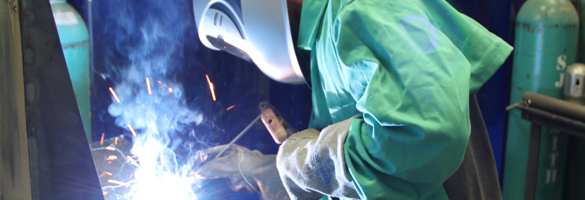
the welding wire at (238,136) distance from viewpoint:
116 centimeters.
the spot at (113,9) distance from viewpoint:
106 centimeters.
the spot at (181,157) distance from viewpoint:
118 centimeters.
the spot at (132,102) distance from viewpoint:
111 centimeters.
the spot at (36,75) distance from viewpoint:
58 centimeters.
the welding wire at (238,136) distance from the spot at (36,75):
61 centimeters.
